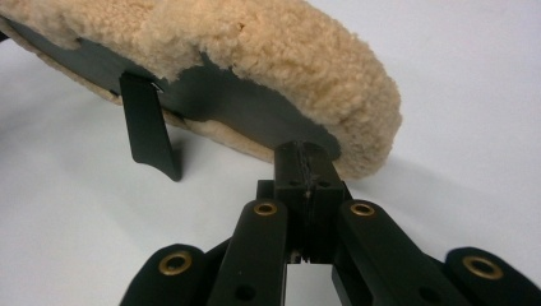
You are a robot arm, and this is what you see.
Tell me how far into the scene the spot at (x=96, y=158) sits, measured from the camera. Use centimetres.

23.2 centimetres

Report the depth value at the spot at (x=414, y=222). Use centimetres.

15.9 centimetres

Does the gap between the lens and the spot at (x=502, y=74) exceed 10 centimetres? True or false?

true

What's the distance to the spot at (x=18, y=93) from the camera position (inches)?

12.4 inches

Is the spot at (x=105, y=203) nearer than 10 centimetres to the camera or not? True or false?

false

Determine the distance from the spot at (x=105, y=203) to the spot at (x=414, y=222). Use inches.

8.2 inches

